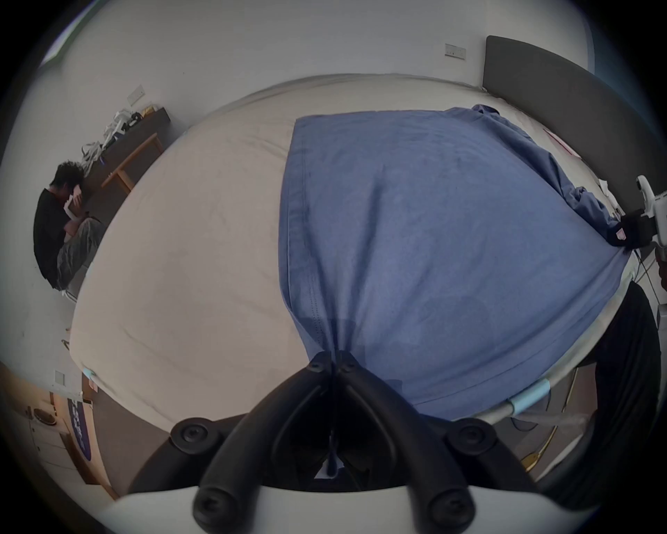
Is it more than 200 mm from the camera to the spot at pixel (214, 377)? No
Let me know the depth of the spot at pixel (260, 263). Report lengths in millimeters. Roughly 185 mm
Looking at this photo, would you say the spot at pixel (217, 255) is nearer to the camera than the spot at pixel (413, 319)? No
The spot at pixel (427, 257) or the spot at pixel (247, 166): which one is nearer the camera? The spot at pixel (427, 257)
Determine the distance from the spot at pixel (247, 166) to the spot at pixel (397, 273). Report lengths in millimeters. Roughly 304 mm
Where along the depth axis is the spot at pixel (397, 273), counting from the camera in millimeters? Roughly 156 mm
